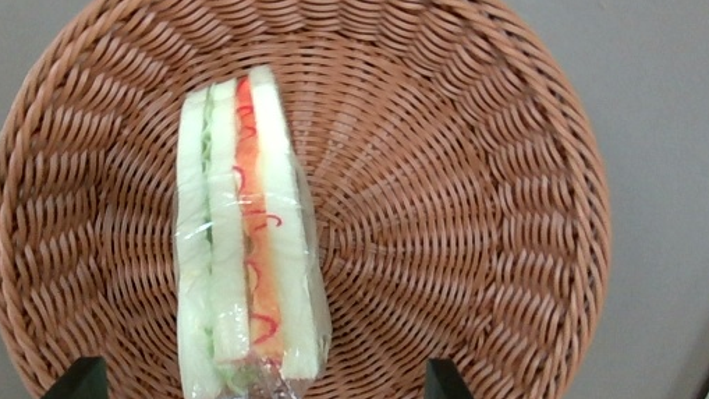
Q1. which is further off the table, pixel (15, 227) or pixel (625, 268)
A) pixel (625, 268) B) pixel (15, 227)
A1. B)

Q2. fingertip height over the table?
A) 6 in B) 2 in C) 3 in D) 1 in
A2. A)

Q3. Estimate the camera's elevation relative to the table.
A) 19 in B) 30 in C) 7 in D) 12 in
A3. D)

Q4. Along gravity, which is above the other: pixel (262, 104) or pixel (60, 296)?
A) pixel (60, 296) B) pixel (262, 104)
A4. B)

